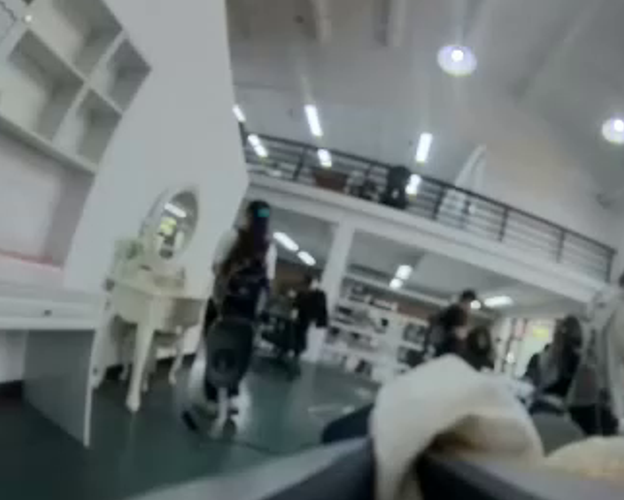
Operator: Is point (190, 394) less than 1 m away from where the picture was taken?
Robot: No.
Operator: How far off is point (126, 351) from whoever took this picture in m? A rough figure will do.
Robot: Around 2.0 m.
Operator: Find the depth of point (334, 293). (Unit: m) A rough figure will do.
Robot: Around 4.3 m.
Operator: What distance is point (322, 72) from the camera at in m? A rough figure will do.
Robot: Around 5.7 m.
Operator: If you measured from the camera, would point (322, 61) or point (227, 452) be closer?
Robot: Point (227, 452).
Operator: Tell me how far into the scene point (504, 144) sits, measured from the camera. (Unit: m) A rough figure will do.
Robot: Around 4.9 m.
